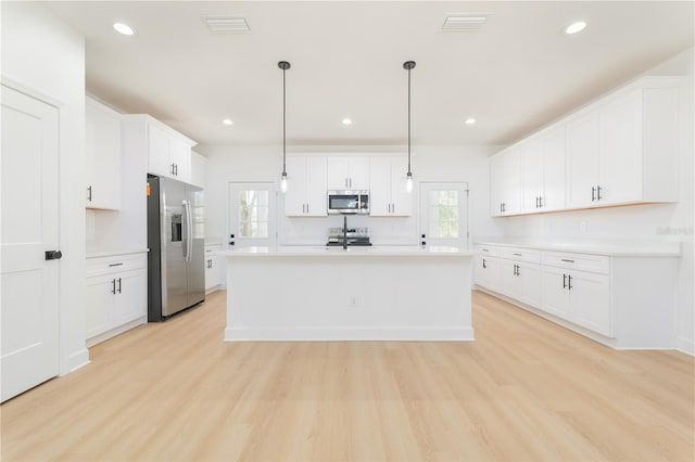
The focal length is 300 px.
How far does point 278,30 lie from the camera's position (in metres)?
2.49

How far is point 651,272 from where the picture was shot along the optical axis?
2.83 metres

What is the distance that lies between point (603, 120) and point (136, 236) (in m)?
5.59

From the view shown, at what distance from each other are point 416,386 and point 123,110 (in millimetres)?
4953

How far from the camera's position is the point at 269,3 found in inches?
87.0

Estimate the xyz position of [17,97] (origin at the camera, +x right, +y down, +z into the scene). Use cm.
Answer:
(-228, -93, 204)

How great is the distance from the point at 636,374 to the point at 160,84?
210 inches

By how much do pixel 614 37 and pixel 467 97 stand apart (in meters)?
1.40

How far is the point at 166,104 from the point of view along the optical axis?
153 inches

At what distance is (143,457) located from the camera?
1497 millimetres

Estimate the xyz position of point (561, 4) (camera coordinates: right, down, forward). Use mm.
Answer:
(1610, -1700, 2219)

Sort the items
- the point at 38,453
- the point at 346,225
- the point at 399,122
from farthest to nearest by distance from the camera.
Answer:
the point at 346,225
the point at 399,122
the point at 38,453

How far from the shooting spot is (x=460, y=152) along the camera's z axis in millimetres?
5816

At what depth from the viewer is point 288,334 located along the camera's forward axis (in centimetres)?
311

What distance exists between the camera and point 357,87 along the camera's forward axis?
11.3ft

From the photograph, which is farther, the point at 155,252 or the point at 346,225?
the point at 346,225

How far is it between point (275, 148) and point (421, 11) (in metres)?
4.06

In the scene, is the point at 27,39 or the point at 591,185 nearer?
the point at 27,39

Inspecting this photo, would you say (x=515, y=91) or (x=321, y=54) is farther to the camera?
(x=515, y=91)

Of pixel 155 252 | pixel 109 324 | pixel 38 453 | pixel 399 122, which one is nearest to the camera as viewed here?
pixel 38 453

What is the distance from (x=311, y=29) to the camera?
2475mm

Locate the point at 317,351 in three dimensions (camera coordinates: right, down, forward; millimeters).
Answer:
(-283, 1148, 2801)

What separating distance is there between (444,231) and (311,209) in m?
2.64
